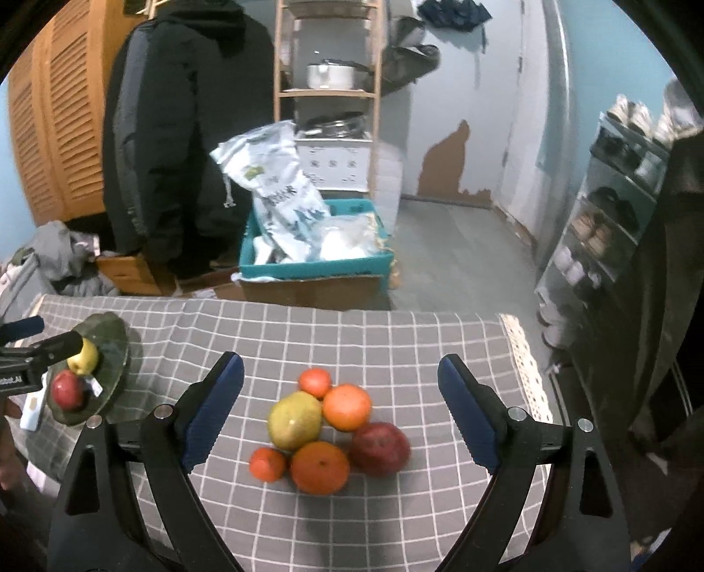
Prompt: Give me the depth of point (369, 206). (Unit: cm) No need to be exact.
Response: Roughly 77 cm

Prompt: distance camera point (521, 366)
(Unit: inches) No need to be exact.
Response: Roughly 14 in

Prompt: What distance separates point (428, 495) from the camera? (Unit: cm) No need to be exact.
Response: Roughly 25 cm

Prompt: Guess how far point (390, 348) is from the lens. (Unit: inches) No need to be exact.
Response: Roughly 16 in

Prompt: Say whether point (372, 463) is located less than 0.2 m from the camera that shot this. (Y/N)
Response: N

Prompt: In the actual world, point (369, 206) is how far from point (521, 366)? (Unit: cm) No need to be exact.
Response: Roughly 59 cm

